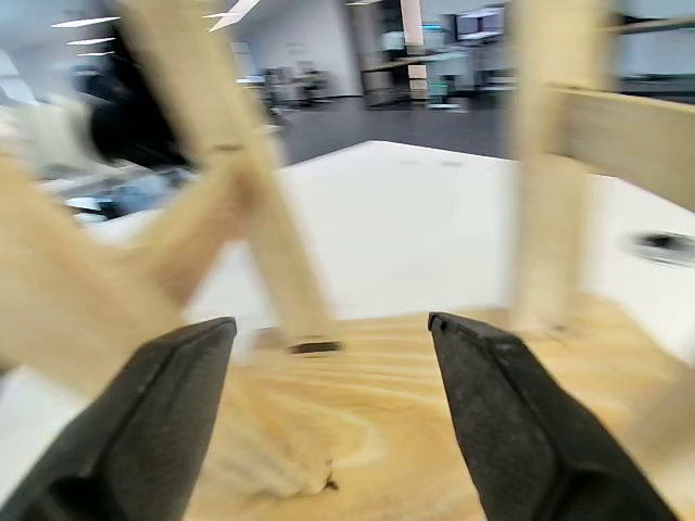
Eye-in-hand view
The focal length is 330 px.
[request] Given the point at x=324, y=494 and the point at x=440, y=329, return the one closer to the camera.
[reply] The point at x=440, y=329
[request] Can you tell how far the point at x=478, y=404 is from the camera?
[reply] 7.3 cm
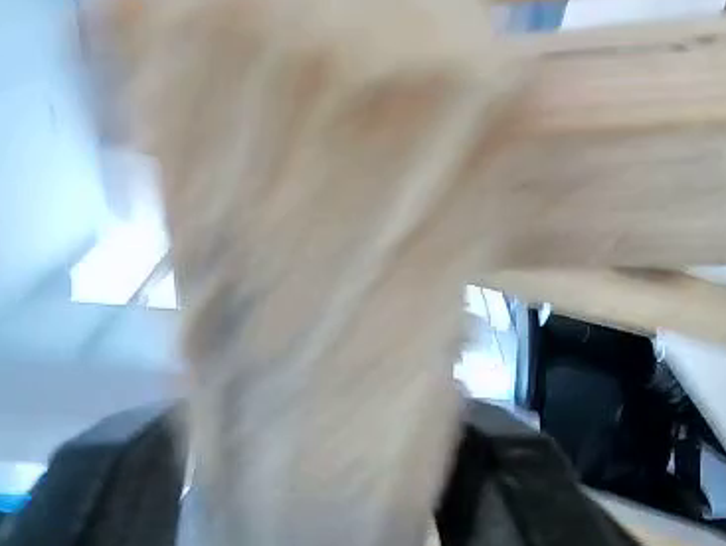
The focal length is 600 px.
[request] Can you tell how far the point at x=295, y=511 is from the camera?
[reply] 7.3 cm
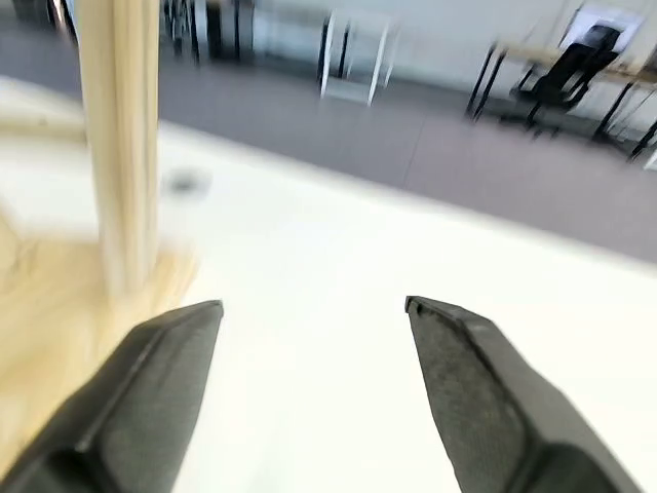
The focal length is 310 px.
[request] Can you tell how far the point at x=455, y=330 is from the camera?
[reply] 7.2 cm
